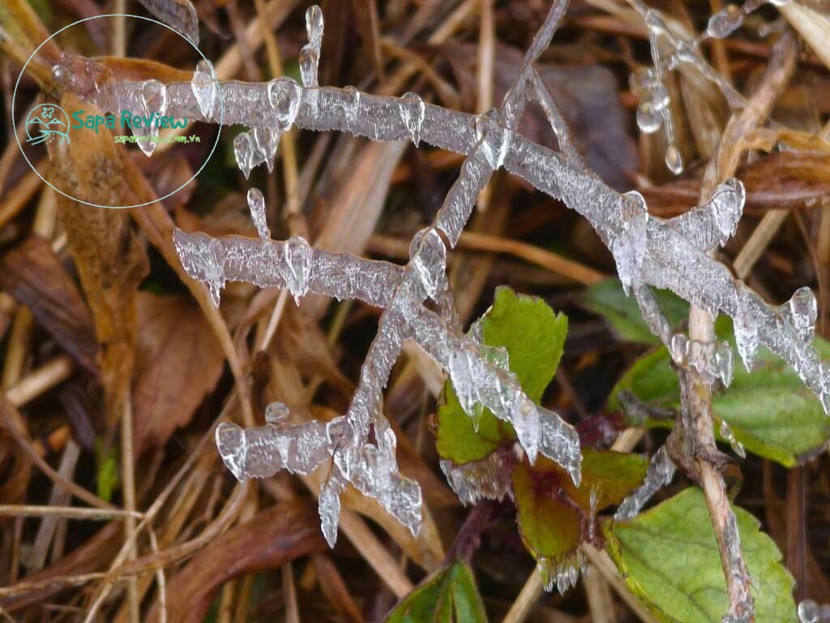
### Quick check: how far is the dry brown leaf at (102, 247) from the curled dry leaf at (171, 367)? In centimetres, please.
About 2.9 centimeters.

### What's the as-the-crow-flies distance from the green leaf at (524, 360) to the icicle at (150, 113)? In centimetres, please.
My estimate is 8.4 centimeters.

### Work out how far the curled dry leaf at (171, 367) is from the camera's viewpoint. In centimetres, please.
Roughly 27.2 centimeters from the viewpoint.

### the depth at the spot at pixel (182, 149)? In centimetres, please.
That's 28.0 centimeters.

